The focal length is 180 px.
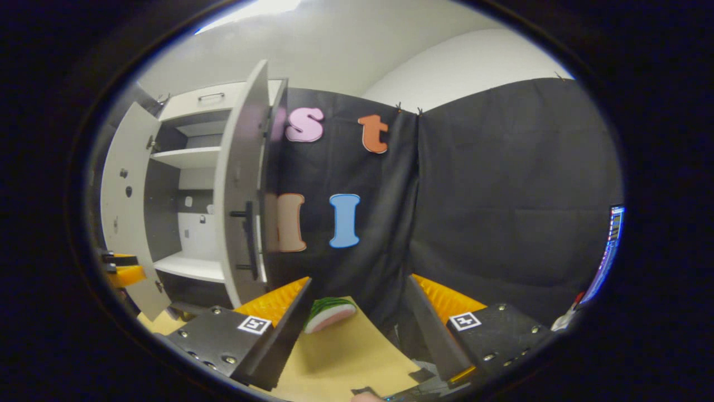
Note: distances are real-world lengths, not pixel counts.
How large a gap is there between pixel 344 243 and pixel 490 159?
0.87 metres

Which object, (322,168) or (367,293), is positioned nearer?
(322,168)

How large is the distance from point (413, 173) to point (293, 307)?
105.3cm

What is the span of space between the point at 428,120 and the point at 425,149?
0.24 meters

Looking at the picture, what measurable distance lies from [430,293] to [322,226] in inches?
30.69

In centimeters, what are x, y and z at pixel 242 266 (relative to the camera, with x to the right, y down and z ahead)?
(-20.8, 12.6, 25.8)

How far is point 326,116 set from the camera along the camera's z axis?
830mm

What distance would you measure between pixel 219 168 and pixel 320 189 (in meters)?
0.65

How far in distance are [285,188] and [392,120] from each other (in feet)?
2.61

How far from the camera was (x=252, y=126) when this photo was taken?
29.7 cm

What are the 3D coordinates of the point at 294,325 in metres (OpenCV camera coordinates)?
(-0.041, 0.088, 0.085)

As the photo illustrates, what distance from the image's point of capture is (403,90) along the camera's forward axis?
1.25 metres

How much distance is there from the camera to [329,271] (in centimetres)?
87.8

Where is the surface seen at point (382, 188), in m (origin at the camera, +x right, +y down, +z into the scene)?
(0.140, -0.103, 0.976)

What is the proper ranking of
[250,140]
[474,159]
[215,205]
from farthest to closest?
1. [474,159]
2. [250,140]
3. [215,205]

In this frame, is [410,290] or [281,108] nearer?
[410,290]

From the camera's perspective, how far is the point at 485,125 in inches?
24.99

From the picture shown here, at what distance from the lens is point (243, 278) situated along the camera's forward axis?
0.813 ft

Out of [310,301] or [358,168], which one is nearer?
[310,301]

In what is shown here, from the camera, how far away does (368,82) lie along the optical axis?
5.742ft

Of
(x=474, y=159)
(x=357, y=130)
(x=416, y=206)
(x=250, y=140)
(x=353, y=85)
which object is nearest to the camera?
(x=250, y=140)

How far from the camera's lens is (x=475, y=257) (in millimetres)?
680

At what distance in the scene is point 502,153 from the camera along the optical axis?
580mm
